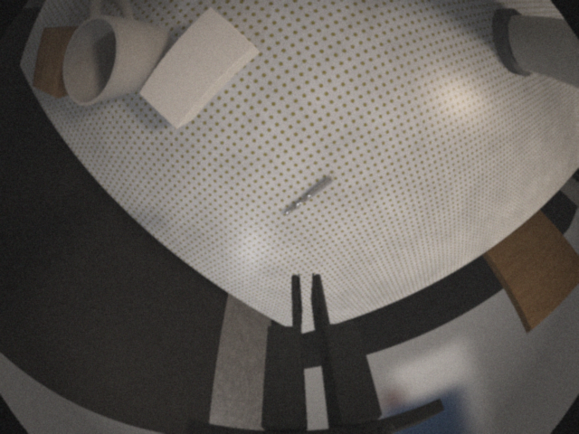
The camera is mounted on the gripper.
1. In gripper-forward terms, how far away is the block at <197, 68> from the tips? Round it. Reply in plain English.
Projected onto the approach axis, the distance from the fingertips to the block at <197, 68> comes to 5 cm.
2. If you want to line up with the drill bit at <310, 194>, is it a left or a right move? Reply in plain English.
The side of the gripper that the drill bit at <310, 194> is on is the right.
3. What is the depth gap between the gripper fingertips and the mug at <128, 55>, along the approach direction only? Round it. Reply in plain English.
The axial distance from the jaws to the mug at <128, 55> is 2 cm.
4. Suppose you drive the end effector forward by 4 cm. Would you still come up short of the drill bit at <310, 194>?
yes
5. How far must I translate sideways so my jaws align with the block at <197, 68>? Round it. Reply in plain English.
Measured left/right from the fingertips, the block at <197, 68> sits 8 cm left.
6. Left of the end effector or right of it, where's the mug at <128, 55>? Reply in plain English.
To reach the mug at <128, 55>, the hand has to go left.
